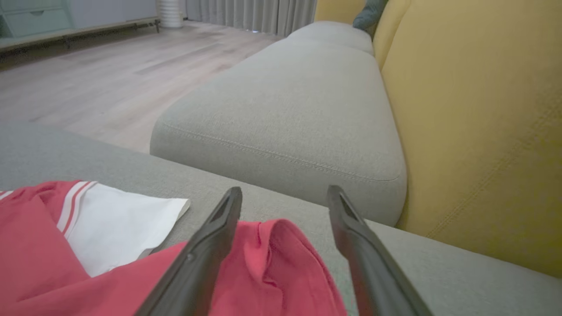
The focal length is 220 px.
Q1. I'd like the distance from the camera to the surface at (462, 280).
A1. I'd say 0.216 m.

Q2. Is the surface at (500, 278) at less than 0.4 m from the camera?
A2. yes

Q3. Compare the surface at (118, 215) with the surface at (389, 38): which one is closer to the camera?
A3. I'd say the surface at (118, 215).

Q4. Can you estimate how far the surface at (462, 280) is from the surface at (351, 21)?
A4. It's about 2.489 m.

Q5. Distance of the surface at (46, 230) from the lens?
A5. 0.171 m or so.

